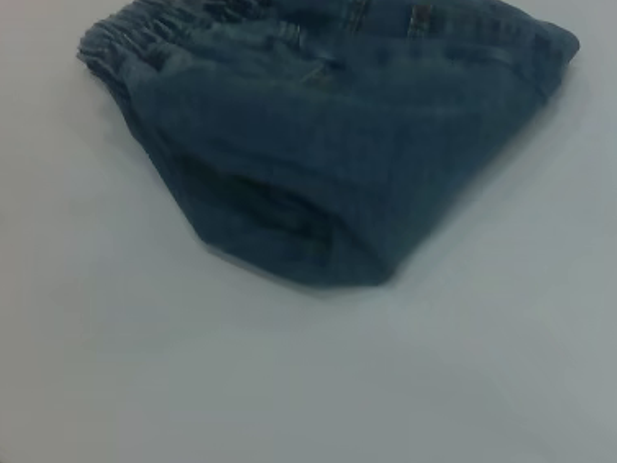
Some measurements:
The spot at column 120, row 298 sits fifty-one centimetres from the camera.
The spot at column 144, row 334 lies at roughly forty-nine centimetres from the camera.
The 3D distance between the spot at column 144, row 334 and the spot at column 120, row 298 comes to three centimetres.
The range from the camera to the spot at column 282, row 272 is fifty centimetres.
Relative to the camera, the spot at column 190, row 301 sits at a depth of fifty centimetres.
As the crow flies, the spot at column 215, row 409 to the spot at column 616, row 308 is twenty-one centimetres.
